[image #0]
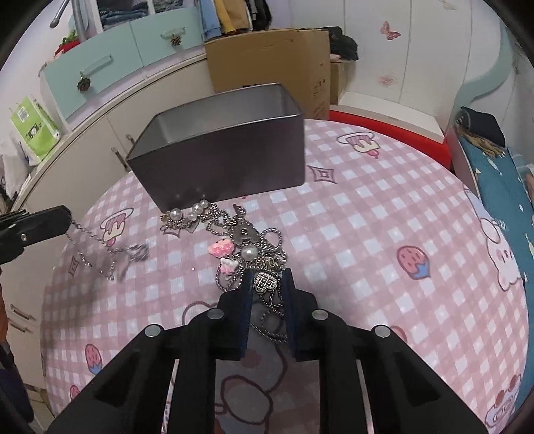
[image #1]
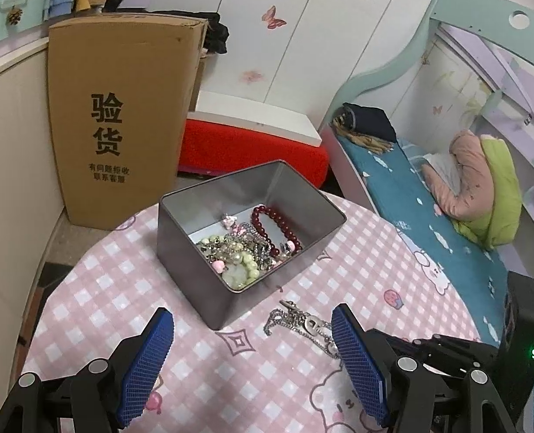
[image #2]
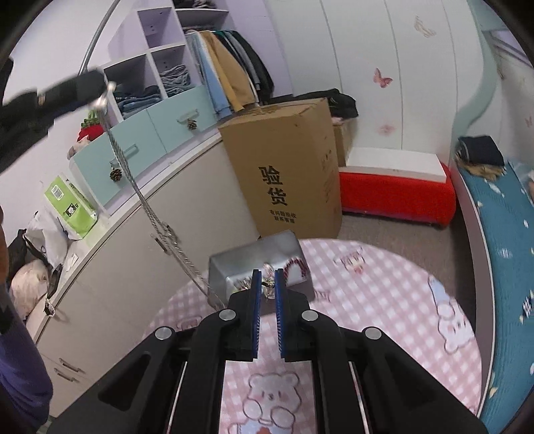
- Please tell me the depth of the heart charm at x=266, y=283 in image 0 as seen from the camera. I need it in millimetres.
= 129
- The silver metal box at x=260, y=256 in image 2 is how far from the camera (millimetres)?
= 343
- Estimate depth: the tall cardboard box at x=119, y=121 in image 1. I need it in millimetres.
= 687
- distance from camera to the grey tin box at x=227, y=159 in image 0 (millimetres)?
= 149
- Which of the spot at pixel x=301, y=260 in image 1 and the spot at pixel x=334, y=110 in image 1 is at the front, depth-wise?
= spot at pixel x=301, y=260 in image 1
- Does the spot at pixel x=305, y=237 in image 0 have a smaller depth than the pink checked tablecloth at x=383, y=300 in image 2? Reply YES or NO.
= YES
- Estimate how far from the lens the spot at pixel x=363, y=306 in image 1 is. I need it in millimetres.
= 267
